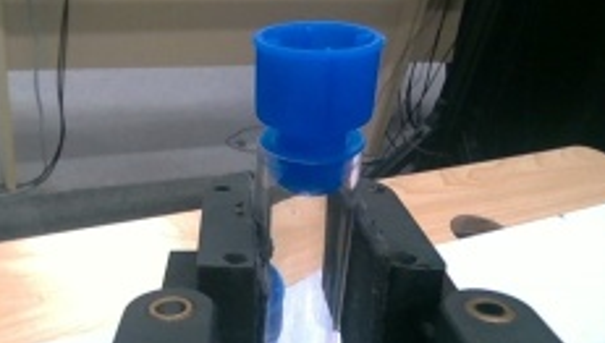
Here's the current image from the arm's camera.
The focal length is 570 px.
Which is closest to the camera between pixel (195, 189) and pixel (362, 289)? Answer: Pixel (362, 289)
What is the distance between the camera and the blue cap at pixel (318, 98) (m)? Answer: 0.078 m
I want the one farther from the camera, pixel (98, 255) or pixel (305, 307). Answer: Pixel (98, 255)
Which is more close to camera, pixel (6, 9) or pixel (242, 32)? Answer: Pixel (6, 9)
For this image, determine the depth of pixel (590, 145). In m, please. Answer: 1.328 m
